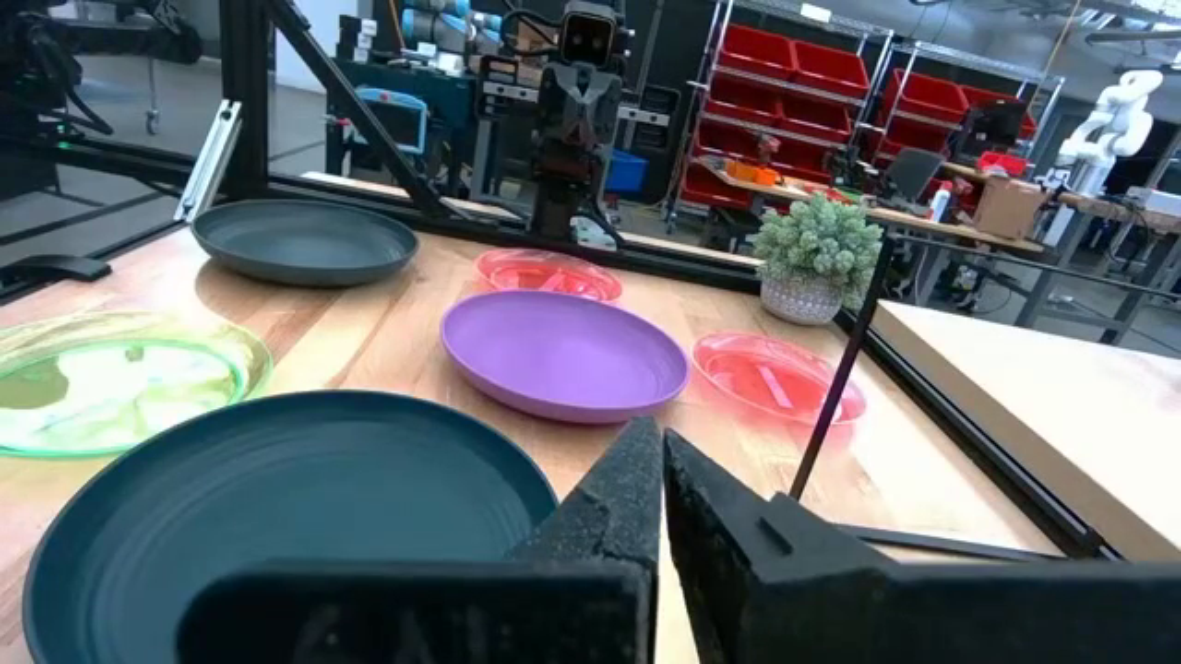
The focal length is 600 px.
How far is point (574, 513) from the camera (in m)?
0.069
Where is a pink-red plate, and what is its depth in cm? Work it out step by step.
Location: (513, 268)
Endpoints: (476, 264), (617, 281)
Apparent size = √((617 − 476)² + (281 − 264)²) = 142 px
Physical size ≈ 15.3 cm
Depth = focal length × physical size / apparent size = 600 × 15.3 / 142 = 64.6 cm
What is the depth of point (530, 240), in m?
0.727
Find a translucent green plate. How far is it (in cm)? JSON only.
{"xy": [107, 375], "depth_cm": 35.2}
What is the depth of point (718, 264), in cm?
79.6
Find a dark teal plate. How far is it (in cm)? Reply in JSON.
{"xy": [334, 476], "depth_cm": 29.9}
